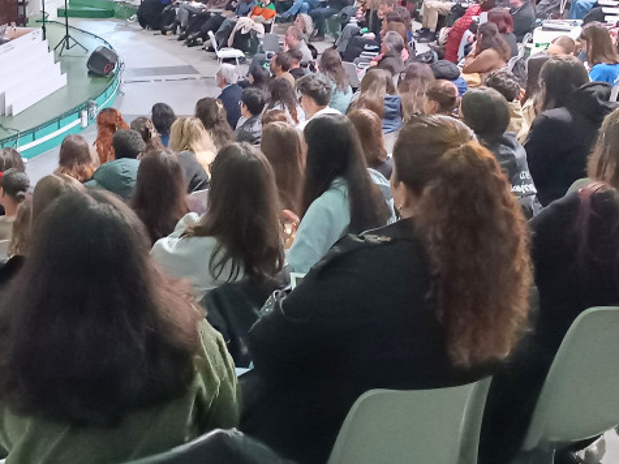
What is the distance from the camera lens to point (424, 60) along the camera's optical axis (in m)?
9.23

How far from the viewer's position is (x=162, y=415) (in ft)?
6.08

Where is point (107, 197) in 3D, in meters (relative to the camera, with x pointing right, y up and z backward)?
(-0.33, 0.06, -1.81)

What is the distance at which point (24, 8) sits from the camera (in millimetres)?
14565

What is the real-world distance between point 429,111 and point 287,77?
2.29 m

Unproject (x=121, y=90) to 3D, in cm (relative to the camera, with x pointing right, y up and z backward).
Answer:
(-206, 155, -1188)

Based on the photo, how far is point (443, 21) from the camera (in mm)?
13013

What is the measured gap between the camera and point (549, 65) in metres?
4.41

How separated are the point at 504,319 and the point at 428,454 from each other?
1.11 ft

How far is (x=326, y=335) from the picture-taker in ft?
7.20

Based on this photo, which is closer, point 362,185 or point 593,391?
point 593,391

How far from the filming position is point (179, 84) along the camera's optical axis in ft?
40.1

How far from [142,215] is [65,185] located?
19.4 inches

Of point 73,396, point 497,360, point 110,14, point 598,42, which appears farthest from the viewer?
point 110,14

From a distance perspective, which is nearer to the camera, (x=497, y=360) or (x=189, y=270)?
(x=497, y=360)

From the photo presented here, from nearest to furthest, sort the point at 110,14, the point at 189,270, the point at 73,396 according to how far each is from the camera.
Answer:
the point at 73,396, the point at 189,270, the point at 110,14

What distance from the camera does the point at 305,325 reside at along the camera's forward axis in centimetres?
219

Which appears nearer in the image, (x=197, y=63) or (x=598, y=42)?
(x=598, y=42)

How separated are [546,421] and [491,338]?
0.51 metres

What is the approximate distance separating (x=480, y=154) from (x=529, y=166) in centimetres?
235

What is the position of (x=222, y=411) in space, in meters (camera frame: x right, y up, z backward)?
(-0.16, -0.32, -2.00)

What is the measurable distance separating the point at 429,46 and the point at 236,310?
7.85 meters

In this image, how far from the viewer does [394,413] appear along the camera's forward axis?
2243 mm
